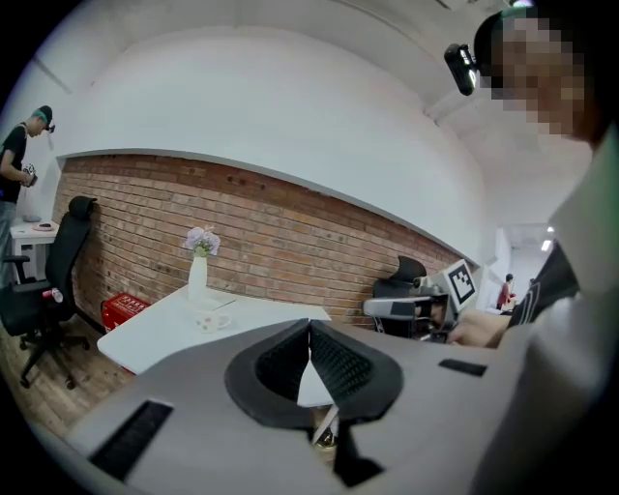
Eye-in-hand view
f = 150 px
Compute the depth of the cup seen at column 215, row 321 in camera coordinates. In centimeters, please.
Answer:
roughly 39.9 cm
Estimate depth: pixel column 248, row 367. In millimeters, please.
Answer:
roughly 46 mm
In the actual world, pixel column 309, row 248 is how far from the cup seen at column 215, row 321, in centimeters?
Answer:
roughly 61.5 cm
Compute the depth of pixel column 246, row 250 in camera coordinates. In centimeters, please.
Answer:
roughly 77.6 cm
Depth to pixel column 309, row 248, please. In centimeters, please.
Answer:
roughly 87.7 cm
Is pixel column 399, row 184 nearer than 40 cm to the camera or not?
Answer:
no
